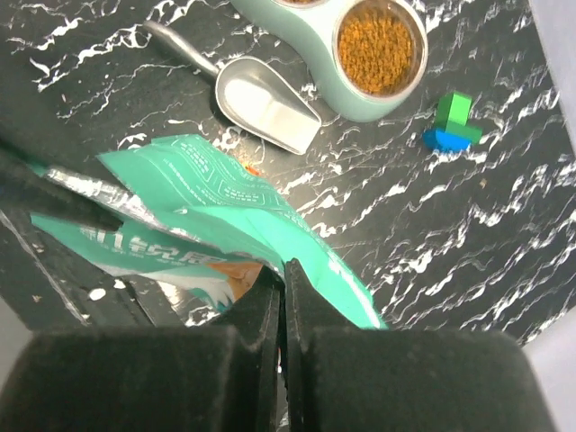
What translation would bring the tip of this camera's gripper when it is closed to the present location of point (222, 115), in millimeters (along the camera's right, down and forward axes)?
(-83, -153, 304)

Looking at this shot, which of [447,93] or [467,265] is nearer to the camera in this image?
[447,93]

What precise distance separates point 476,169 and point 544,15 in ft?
0.865

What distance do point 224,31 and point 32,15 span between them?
0.691ft

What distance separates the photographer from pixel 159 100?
0.432 m

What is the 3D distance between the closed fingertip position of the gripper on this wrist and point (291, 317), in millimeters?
64

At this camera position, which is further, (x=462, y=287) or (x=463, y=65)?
(x=462, y=287)

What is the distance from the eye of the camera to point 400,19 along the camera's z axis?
1.509 feet

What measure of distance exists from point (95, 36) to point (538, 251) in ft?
2.473

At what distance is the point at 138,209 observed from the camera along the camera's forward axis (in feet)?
0.339

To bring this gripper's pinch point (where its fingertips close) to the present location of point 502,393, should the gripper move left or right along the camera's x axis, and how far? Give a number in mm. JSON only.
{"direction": "right", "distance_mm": 20}

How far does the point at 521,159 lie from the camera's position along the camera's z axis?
58.8 cm

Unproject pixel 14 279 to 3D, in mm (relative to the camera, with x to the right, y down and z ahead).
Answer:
(-324, 71, 413)

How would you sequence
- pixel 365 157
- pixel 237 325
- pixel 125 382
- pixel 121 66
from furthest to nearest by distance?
1. pixel 365 157
2. pixel 121 66
3. pixel 237 325
4. pixel 125 382

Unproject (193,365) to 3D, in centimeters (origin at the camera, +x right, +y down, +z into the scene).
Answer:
(-0.8, 1.3, 3.1)

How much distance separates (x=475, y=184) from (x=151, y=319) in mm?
530

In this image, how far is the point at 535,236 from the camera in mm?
616

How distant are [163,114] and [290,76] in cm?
17.2

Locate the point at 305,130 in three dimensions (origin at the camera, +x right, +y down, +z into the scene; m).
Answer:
(0.022, -0.115, 0.457)

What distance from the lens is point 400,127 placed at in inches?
20.54

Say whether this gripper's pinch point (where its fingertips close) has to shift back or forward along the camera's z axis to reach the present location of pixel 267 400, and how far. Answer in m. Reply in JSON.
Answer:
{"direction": "back", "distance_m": 0.092}

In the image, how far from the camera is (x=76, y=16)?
39.8 centimetres

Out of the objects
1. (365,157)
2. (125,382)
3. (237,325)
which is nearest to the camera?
(125,382)

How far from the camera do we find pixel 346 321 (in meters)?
0.081

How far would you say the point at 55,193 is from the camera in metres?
0.084

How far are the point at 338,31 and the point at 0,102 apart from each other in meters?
0.429

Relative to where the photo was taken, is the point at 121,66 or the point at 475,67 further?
the point at 475,67
